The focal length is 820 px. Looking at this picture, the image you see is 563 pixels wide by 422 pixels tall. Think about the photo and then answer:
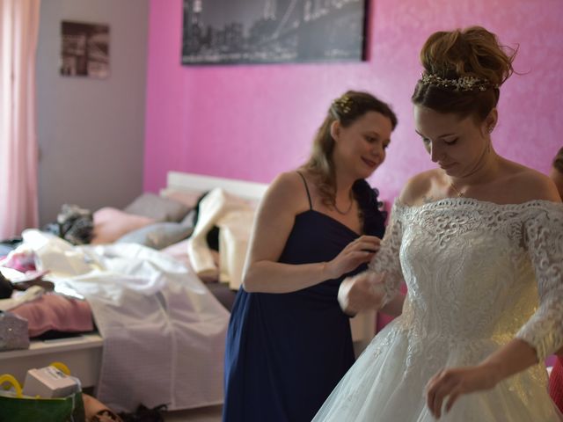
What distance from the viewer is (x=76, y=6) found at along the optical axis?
5.51 m

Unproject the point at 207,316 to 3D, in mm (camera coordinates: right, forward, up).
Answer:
(-329, 3613, -465)

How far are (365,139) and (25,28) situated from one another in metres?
3.56

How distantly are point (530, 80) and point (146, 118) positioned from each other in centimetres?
351

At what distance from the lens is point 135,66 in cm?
583

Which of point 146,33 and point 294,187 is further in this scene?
point 146,33

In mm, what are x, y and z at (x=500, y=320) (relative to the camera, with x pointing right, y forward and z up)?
(393, 1462, -196)

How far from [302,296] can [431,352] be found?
2.34 feet

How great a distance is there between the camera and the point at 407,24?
354 cm

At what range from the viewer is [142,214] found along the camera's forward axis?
16.3ft

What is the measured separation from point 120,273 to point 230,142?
150 centimetres

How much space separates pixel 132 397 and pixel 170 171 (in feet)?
7.88

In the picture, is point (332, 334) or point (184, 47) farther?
point (184, 47)

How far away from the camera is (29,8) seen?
16.8 feet

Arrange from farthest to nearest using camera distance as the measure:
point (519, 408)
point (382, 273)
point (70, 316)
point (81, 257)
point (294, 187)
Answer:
point (81, 257)
point (70, 316)
point (294, 187)
point (382, 273)
point (519, 408)

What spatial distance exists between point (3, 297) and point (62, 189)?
8.10 ft

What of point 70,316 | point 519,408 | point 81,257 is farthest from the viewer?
point 81,257

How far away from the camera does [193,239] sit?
4.00m

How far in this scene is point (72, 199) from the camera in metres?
5.71

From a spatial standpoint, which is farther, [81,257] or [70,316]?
[81,257]

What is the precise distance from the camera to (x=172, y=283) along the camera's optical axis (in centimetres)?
365

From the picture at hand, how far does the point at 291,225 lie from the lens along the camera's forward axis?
2113mm

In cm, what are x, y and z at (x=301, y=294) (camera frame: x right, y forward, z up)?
(5, 217, -22)
